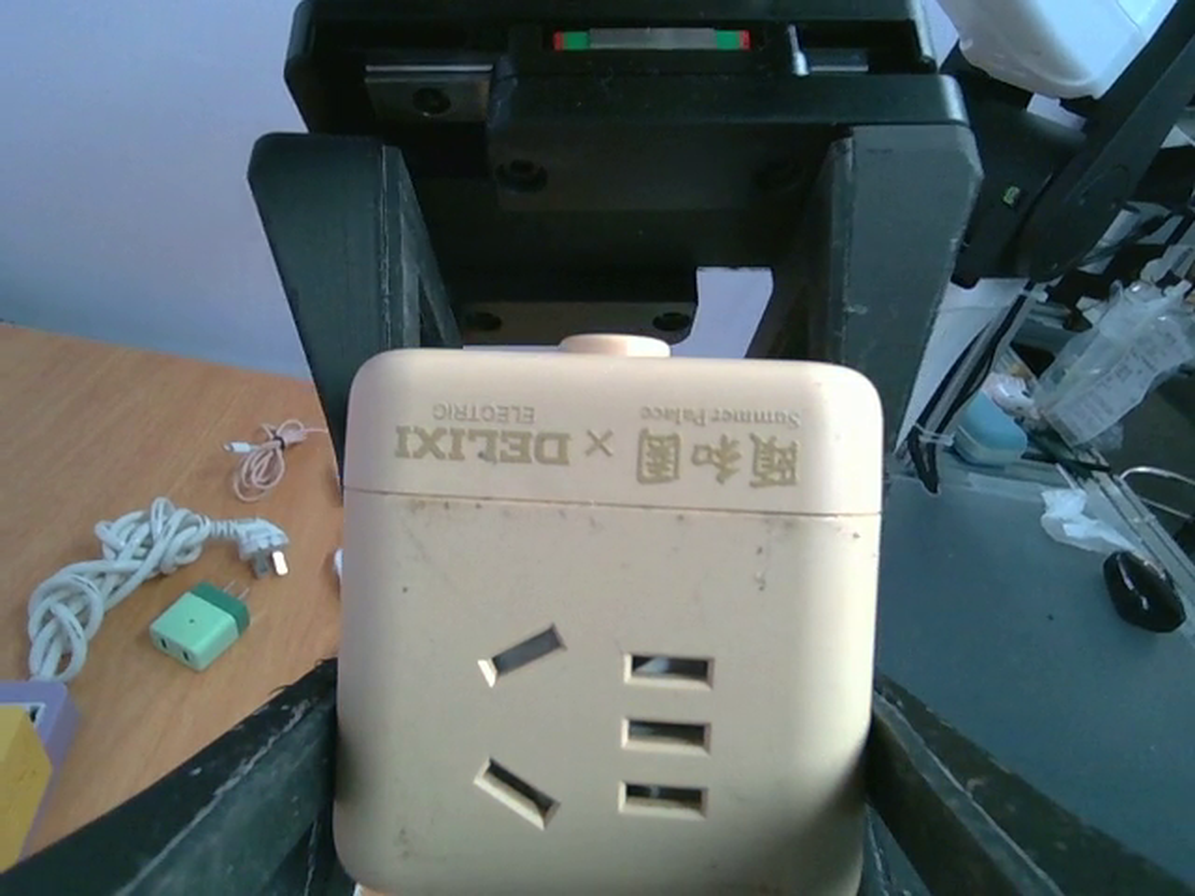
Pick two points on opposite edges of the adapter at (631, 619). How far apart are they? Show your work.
Actual size ≈ 5.4 cm
Endpoints: (342, 610), (872, 627)
Apparent size = √((872 - 342)² + (627 - 610)²) = 530 px
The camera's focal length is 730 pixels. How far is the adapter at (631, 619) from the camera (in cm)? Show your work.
Distance from the camera = focal length · actual size / apparent size = 730 · 5.4 / 530 = 7.4 cm
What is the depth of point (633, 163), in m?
0.11
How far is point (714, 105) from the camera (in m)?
0.10
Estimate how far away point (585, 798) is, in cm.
7.2
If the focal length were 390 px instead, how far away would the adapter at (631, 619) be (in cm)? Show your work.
Distance from the camera = focal length · actual size / apparent size = 390 · 5.4 / 530 = 4.0 cm
